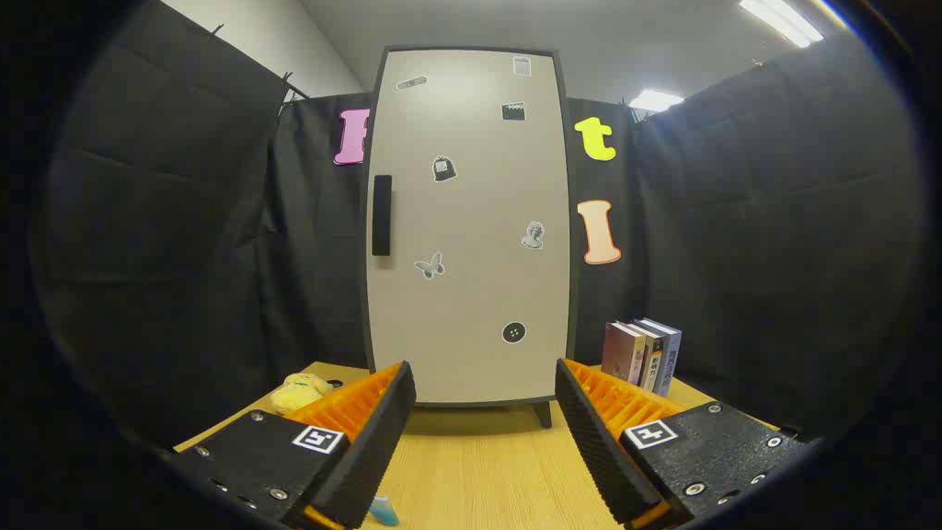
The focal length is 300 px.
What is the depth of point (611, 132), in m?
1.290
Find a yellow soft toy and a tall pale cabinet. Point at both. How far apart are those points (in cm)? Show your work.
Yellow soft toy: at (299, 392), depth ~ 50.1 cm
Tall pale cabinet: at (469, 226), depth ~ 47.8 cm
Gap in the image plane ~ 58.4 cm
Depth gap = 50.1 - 47.8 = 2.3 cm
Total distance = sqrt(gap in the image plane**2 + depth gap**2) = sqrt(58.4**2 + 2.3**2) = 58.4 cm
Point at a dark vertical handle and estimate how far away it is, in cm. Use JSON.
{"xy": [382, 215], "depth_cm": 45.4}
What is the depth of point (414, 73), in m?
0.481
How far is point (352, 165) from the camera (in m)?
1.201
